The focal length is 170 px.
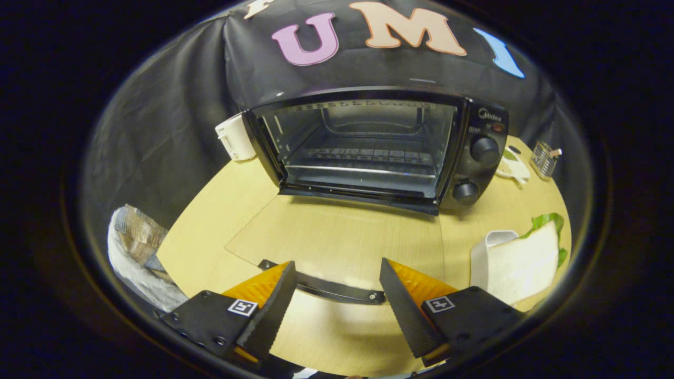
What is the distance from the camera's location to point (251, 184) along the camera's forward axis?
37.1 centimetres

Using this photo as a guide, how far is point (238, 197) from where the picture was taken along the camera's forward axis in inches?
13.55

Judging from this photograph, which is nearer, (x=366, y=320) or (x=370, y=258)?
(x=366, y=320)

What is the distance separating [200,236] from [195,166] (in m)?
0.512

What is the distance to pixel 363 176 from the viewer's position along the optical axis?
0.879 feet

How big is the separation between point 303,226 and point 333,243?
6.0 cm

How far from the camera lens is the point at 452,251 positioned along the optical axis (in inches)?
7.24

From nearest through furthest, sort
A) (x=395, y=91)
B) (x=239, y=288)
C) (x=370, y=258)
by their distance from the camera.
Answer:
(x=239, y=288)
(x=395, y=91)
(x=370, y=258)

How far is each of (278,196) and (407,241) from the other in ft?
0.813

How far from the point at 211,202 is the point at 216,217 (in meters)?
0.081

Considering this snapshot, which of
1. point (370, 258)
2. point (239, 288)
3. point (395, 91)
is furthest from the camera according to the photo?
point (370, 258)

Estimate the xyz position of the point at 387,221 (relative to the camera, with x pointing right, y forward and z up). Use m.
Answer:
(0.068, 0.241, -0.041)

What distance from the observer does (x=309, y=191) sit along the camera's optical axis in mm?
275

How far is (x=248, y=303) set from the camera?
0.207 ft

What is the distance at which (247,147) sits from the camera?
0.445 m

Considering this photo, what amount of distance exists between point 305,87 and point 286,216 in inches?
23.94

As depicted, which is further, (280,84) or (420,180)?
(280,84)

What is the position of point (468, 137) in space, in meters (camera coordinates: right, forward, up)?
(0.126, 0.126, 0.067)

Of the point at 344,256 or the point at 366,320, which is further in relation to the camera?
the point at 344,256

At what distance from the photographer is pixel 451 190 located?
7.32 inches

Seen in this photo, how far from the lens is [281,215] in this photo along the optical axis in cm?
28.3

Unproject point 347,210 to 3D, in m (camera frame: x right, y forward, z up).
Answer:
(0.011, 0.268, -0.025)

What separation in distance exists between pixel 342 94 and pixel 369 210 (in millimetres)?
189
